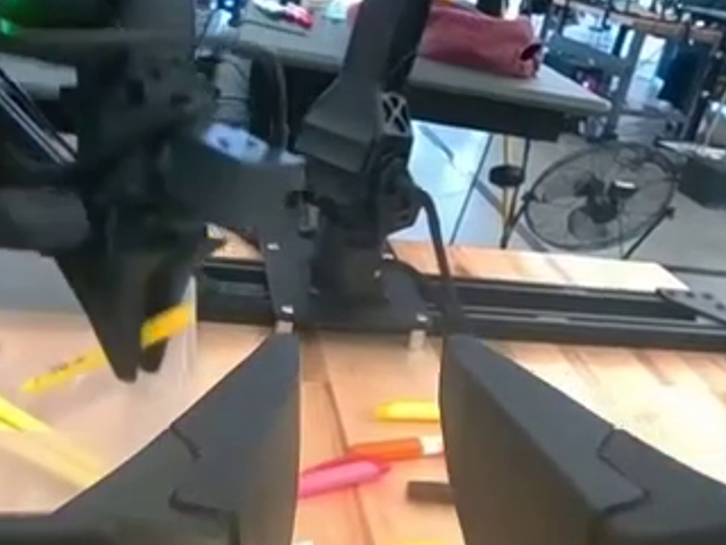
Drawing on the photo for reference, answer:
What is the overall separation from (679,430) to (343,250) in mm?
280

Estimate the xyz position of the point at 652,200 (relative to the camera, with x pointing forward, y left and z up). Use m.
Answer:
(2.903, -1.104, 0.278)

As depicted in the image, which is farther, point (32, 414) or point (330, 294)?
point (330, 294)

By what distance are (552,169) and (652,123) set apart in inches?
85.37

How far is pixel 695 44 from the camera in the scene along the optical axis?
4358mm

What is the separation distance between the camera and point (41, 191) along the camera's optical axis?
295 millimetres

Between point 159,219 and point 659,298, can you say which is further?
point 659,298

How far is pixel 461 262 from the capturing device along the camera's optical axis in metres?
0.730

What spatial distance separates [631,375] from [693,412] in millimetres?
52

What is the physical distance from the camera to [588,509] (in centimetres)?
6.6

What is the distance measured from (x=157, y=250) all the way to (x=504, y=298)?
1.303ft

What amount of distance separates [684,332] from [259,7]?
2.343 feet

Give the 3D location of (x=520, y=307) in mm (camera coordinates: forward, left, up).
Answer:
(678, -140, -31)

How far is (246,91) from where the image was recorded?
2.914ft

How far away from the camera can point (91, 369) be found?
46.8cm

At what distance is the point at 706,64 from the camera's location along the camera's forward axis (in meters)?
4.347

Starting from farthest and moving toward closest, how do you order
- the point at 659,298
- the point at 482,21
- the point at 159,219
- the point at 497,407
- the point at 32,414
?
the point at 482,21, the point at 659,298, the point at 32,414, the point at 159,219, the point at 497,407

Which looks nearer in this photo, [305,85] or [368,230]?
[368,230]

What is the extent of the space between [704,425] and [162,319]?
0.420 metres

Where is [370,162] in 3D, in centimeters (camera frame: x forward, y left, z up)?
(52.6, -0.5, 7.9)

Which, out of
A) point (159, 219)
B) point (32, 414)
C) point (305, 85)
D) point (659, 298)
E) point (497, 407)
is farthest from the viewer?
point (305, 85)

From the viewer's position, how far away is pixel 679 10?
14.518 feet

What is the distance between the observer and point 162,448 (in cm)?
6.9
